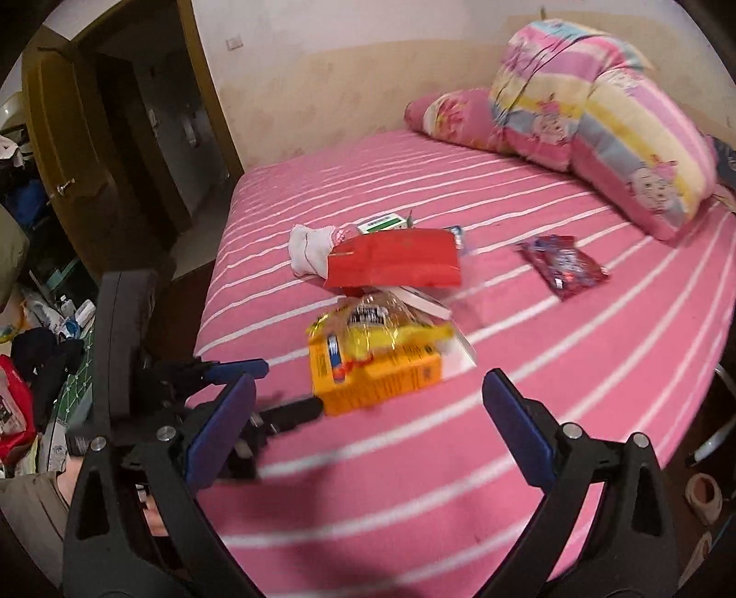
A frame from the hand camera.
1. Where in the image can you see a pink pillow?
(x=456, y=115)
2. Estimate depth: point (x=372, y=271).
about 0.232 m
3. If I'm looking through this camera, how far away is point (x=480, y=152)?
about 0.762 m
